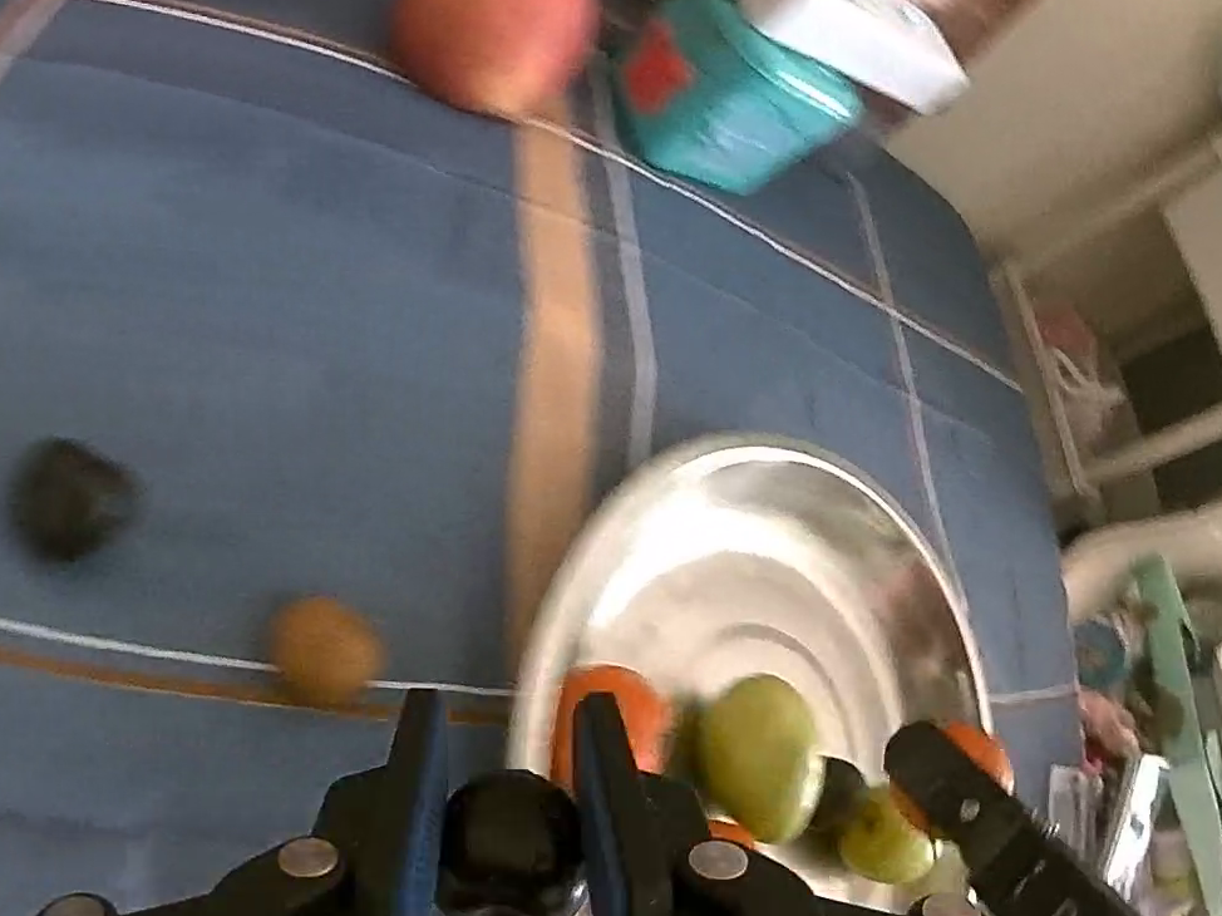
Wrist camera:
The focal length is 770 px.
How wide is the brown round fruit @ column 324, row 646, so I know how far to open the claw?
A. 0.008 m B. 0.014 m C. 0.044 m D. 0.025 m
D
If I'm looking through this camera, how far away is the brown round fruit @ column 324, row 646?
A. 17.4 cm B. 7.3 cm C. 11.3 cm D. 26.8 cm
A
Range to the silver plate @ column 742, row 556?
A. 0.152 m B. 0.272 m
B
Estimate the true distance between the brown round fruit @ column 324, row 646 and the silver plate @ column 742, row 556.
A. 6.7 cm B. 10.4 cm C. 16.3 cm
C
